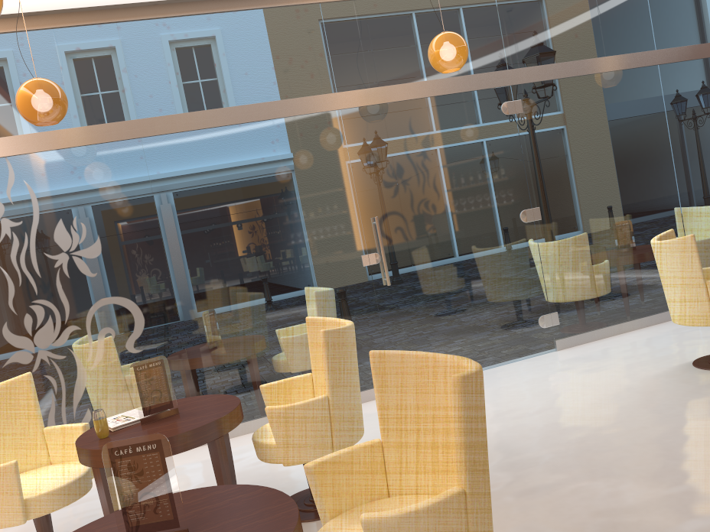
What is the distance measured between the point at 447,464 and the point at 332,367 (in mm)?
1145

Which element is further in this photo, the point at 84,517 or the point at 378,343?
the point at 378,343

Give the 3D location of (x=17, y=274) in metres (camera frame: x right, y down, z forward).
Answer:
(-2.52, 0.07, 5.11)

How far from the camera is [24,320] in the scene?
16.8 ft

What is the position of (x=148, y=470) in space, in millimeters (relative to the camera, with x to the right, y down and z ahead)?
(-620, 613, 2036)

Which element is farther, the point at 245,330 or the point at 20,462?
the point at 245,330

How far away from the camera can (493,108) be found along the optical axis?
615cm

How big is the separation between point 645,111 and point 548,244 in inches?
66.1

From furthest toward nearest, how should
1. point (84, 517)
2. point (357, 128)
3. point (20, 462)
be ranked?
point (357, 128), point (84, 517), point (20, 462)

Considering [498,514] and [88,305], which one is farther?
[88,305]

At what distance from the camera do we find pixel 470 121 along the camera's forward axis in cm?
609

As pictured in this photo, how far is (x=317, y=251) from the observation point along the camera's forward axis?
18.8 feet

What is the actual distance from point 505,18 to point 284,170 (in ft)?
8.18

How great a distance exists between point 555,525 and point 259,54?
165 inches

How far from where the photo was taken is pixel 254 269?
5.58 meters

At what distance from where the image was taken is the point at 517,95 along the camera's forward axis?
6212 millimetres

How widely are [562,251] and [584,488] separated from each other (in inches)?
131

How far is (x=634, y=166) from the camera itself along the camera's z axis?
6.56 m

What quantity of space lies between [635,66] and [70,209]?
5279mm

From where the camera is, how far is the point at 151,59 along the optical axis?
211 inches

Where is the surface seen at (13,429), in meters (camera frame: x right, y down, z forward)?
(-2.00, 0.96, 3.98)

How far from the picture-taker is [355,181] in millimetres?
5807

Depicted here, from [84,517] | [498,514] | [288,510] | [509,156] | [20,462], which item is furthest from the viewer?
[509,156]
